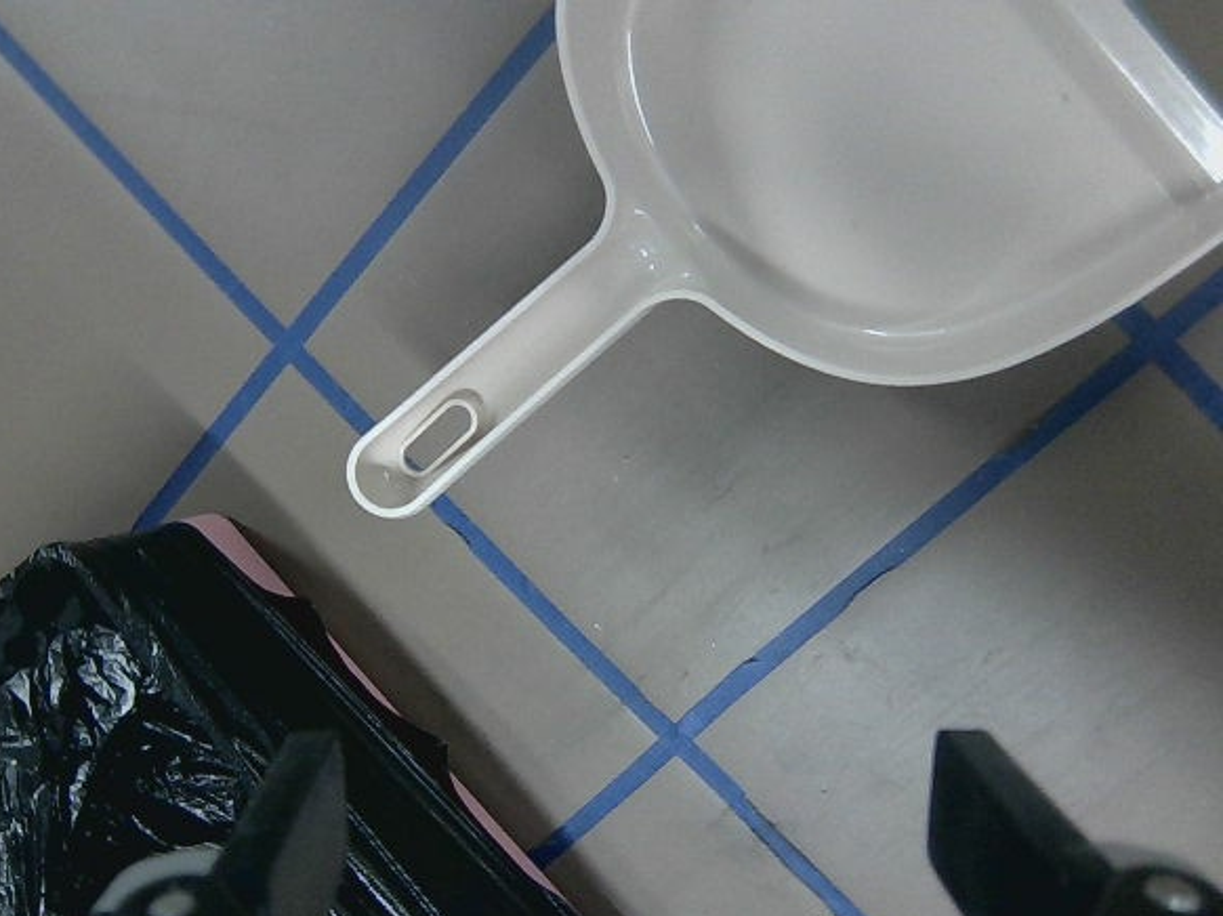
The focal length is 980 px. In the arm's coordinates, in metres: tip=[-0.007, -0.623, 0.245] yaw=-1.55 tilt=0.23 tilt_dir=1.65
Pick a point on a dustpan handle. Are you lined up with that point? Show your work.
Dustpan handle: pixel (509, 377)
Where the gripper would land: (751, 468)
Error right in the image ≈ -0.073 m
Error up in the image ≈ 0.044 m
Image right, in the arm's axes = (cos(yaw), sin(yaw)) = (cos(-1.55), sin(-1.55)) = (0.021, -1.000)
Image up, in the arm's axes = (-sin(yaw), cos(yaw)) = (1.000, 0.021)
Move = error right × image right + error up × image up = -0.073 × (0.021, -1.000) + 0.044 × (1.000, 0.021) = (0.042, 0.074) m
New position = tip + move = (-0.007, -0.623) + (0.042, 0.074) = (0.035, -0.549) m
Distance to move = √(0.042² + 0.074²) = 0.085 m
Lined up (within 0.02 m)? 0.085 ≥ 0.02, so no
